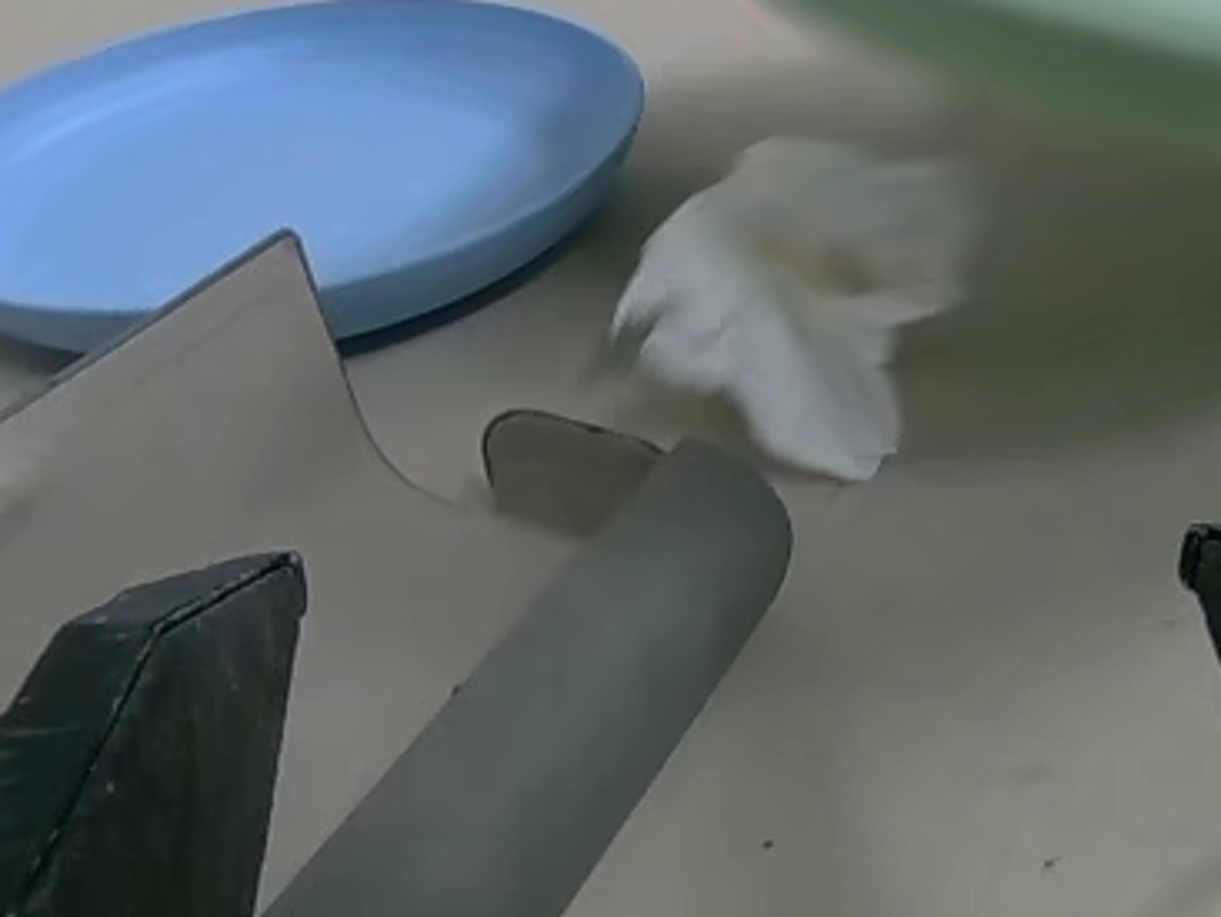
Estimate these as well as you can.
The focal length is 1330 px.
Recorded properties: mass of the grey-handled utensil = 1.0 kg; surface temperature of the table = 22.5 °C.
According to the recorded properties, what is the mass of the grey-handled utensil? The recorded mass of the grey-handled utensil is 1.0 kg.
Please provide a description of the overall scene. The scene shows a pale surface holding a shallow blue dish, a crumpled white item resembling tissue, and a utensil with a grey handle and a flat metal blade. Part of a blurred green object is visible at the upper right. Dark gripper fingers appear at the left and right edges.
For a 30 mm opening, is the crumpled white tissue at (x=795, y=301) narrow enough? no
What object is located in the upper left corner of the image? A blue plate.
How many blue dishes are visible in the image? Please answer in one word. One.
